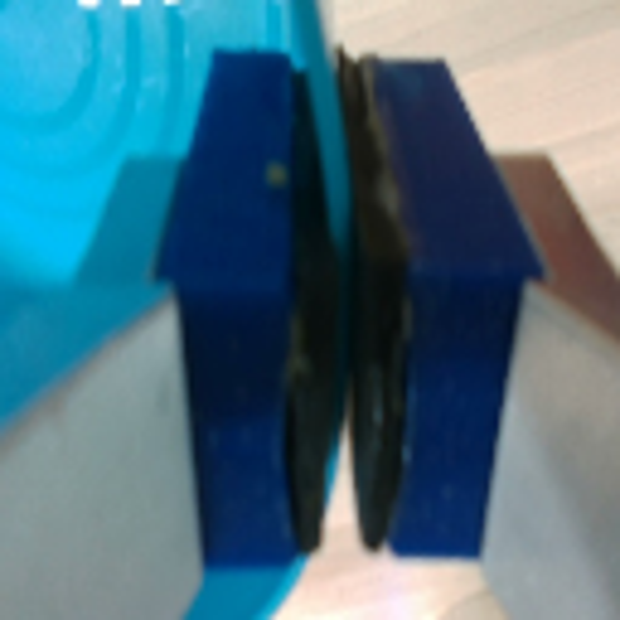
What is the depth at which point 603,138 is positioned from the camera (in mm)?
291

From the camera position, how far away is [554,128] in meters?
0.29

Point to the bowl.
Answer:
(99, 147)

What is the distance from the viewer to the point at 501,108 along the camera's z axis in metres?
0.28

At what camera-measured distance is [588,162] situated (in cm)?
29.6

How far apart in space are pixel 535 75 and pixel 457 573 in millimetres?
278

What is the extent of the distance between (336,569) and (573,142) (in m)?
0.26

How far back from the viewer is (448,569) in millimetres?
435

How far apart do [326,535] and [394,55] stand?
24.7cm

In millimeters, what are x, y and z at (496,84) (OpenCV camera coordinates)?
(85, -77, 275)

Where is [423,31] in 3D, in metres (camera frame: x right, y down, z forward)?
(0.049, -0.090, 0.263)

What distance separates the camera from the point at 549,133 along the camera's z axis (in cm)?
28.8

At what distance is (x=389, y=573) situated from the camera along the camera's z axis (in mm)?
433

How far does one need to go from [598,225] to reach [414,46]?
12.7 centimetres

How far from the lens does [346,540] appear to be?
0.41 m
